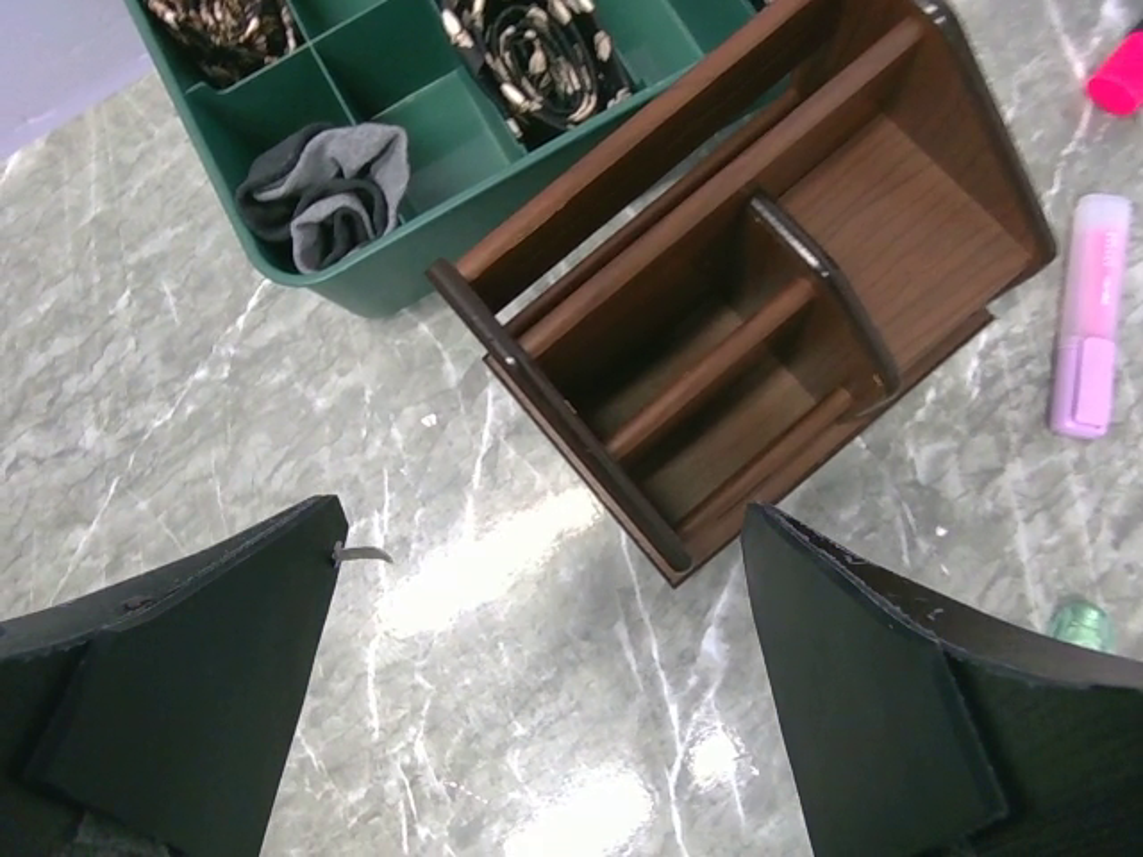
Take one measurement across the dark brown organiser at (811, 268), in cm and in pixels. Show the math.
Real size ~ 18.8 cm
Edges: (546, 433), (983, 83)
Apparent size = sqrt((983 - 546)**2 + (433 - 83)**2) = 560 px
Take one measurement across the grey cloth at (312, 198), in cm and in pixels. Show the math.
Real size ~ 7.5 cm
Edges: (253, 233), (405, 146)
Apparent size = sqrt((405 - 253)**2 + (233 - 146)**2) = 175 px
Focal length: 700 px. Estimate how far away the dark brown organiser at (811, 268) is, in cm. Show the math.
Distance from the camera = focal length * real size / apparent size = 700 * 18.8 / 560 = 23.5 cm
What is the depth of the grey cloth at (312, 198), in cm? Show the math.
Distance from the camera = focal length * real size / apparent size = 700 * 7.5 / 175 = 30.0 cm
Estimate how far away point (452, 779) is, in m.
0.337
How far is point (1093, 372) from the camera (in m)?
0.316
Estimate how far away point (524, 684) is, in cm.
34.0
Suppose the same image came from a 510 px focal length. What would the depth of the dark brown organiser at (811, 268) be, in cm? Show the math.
Distance from the camera = focal length * real size / apparent size = 510 * 18.8 / 560 = 17.1 cm
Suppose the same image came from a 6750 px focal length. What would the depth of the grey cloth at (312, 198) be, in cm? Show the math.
Distance from the camera = focal length * real size / apparent size = 6750 * 7.5 / 175 = 289.3 cm
